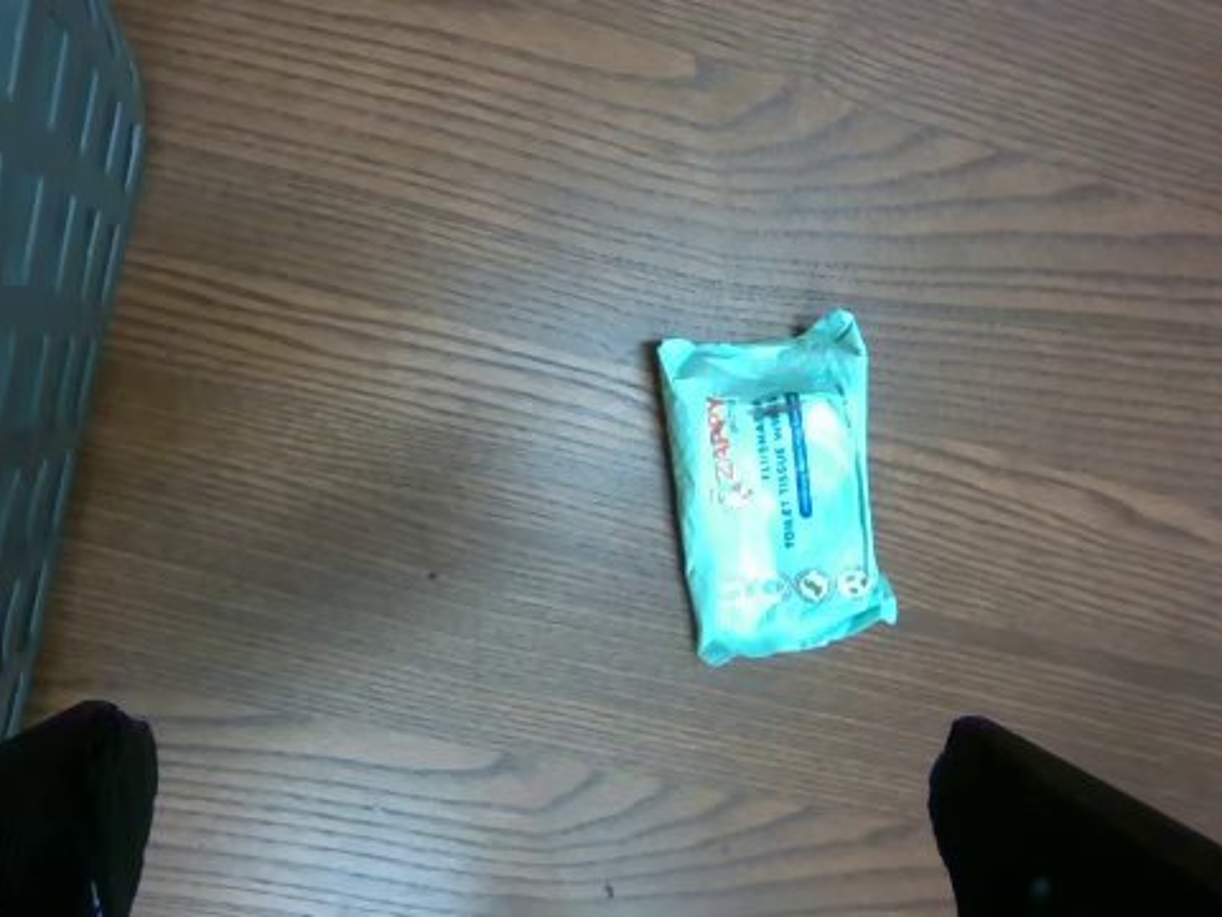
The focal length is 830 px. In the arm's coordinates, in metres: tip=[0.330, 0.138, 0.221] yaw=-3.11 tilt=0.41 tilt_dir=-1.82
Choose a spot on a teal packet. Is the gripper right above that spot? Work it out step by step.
Teal packet: pixel (767, 398)
Where the gripper would land: (463, 508)
Gap right in the image: about 0.112 m
Gap up in the image: about 0.043 m
Image right, in the arm's axes = (cos(yaw), sin(yaw)) = (cos(-3.11), sin(-3.11)) = (-1.000, -0.032)
Image up, in the arm's axes = (-sin(yaw), cos(yaw)) = (0.032, -1.000)
Move = gap right * image right + gap up * image up = 0.112 * (-1.000, -0.032) + 0.043 * (0.032, -1.000) = (-0.111, -0.047) m
New position = tip + move = (0.330, 0.138) + (-0.111, -0.047) = (0.219, 0.091) m
Length of the move = sqrt((-0.111)^2 + (-0.047)^2) = 0.121 m
Lined up (within 0.02 m)? 0.121 >= 0.02, so no
